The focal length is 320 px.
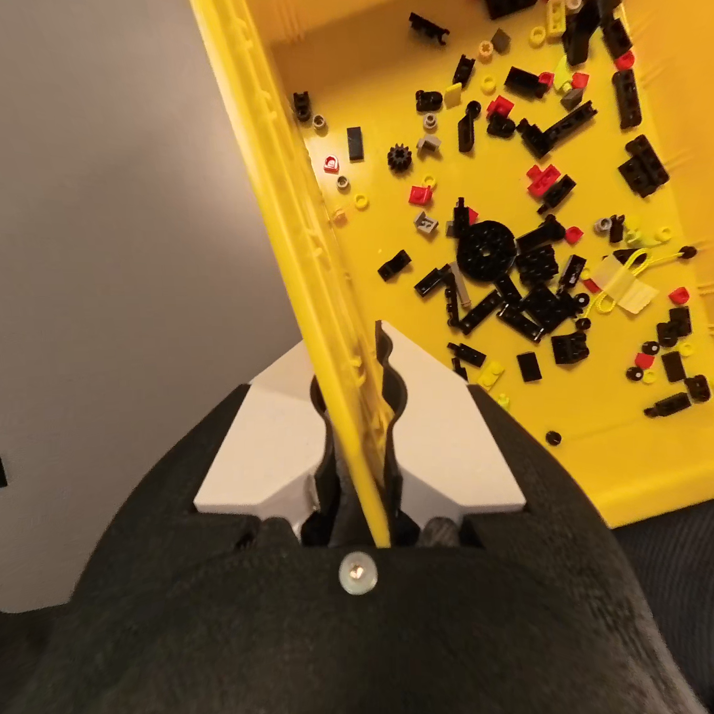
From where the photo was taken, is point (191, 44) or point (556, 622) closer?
point (556, 622)

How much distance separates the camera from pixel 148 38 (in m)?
0.18

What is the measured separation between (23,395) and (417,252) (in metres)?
0.25

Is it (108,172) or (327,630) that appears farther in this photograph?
(108,172)

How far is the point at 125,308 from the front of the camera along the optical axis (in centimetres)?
18.8

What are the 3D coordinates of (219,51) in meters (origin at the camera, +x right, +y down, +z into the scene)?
(-0.037, -0.083, 0.087)

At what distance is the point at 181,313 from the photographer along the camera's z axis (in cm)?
18.8

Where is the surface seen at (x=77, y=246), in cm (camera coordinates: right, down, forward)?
(-16.1, -6.4, 18.7)

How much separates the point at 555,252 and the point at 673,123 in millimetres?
78

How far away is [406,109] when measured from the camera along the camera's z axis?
17.2 centimetres

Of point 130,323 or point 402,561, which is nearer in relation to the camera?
point 402,561

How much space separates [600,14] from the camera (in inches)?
6.30

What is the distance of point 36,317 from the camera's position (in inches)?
7.48

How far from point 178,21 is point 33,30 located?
0.08 m

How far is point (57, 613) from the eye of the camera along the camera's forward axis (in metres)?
0.98

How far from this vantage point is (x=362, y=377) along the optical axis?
0.407 feet

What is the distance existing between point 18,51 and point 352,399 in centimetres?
27.3

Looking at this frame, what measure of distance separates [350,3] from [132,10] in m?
0.12

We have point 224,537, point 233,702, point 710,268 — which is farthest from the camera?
point 710,268

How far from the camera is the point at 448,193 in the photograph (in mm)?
175

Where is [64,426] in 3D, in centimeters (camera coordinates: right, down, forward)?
(-17.5, 4.1, 19.4)

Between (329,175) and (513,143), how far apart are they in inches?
4.00

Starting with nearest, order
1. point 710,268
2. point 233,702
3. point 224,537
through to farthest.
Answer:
1. point 233,702
2. point 224,537
3. point 710,268
